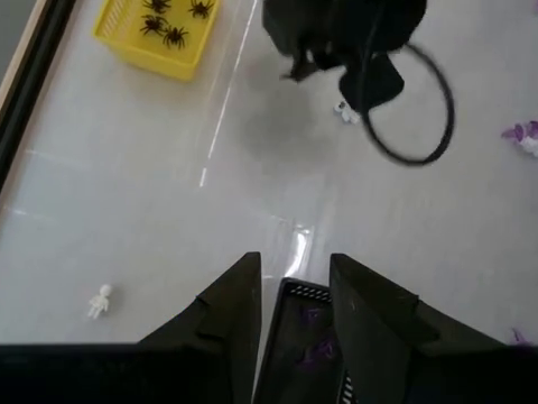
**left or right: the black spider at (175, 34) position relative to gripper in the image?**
Left.

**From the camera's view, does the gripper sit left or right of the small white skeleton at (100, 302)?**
Right.

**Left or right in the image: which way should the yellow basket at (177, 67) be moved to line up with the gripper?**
Right.

